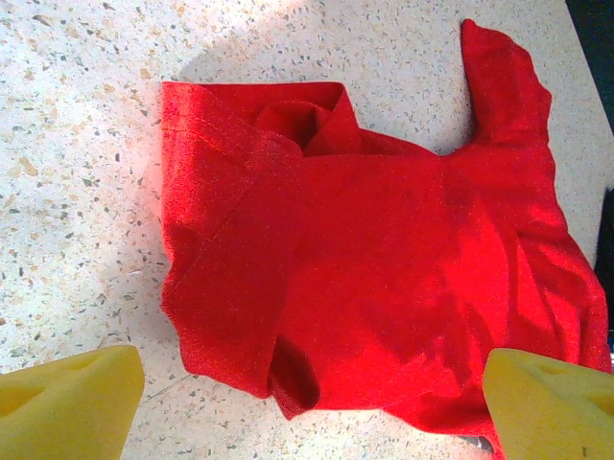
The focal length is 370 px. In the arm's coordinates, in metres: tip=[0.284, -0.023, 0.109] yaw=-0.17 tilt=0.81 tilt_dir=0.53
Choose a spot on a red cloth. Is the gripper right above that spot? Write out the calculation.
Red cloth: pixel (352, 270)
Going straight down, the gripper lands at: (233, 331)
Offset right in the image: about 0.063 m
Offset up in the image: about 0.017 m
Image right, in the arm's axes = (cos(yaw), sin(yaw)) = (cos(-0.17), sin(-0.17)) = (0.986, -0.169)
Image up, in the arm's axes = (-sin(yaw), cos(yaw)) = (0.169, 0.986)
Move = offset right * image right + offset up * image up = 0.063 * (0.986, -0.169) + 0.017 * (0.169, 0.986) = (0.065, 0.006) m
Goal = tip + move = (0.284, -0.023) + (0.065, 0.006) = (0.349, -0.017) m
Length of the move = sqrt(0.065^2 + 0.006^2) = 0.065 m
Lined up (within 0.02 m)? 0.065 >= 0.02, so no
